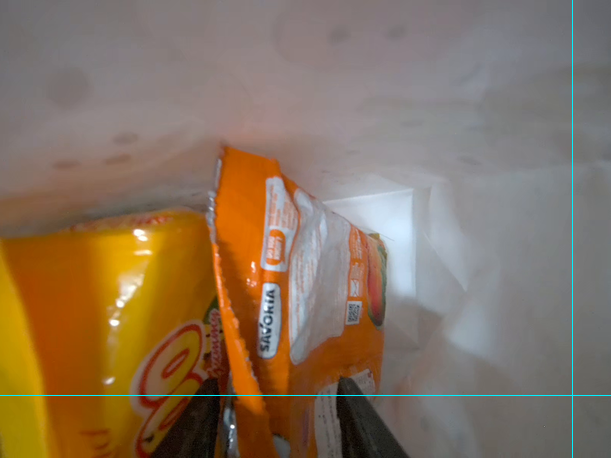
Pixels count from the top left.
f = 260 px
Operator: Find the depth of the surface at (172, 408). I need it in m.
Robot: 0.071 m from the camera.
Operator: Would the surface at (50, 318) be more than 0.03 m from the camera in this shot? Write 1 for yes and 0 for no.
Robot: 1
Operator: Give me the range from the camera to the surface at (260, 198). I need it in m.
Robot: 0.079 m from the camera.
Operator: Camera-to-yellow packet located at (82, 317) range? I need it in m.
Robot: It's 0.059 m away.
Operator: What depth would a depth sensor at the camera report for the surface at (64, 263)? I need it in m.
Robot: It's roughly 0.059 m from the lens.
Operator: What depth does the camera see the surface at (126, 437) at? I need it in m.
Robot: It's roughly 0.061 m from the lens.
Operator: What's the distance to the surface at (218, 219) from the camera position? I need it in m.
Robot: The depth is 0.072 m.
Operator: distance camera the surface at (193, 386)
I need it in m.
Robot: The surface at (193, 386) sits about 0.076 m away.
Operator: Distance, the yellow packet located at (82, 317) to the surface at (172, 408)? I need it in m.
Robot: The distance is about 0.036 m.
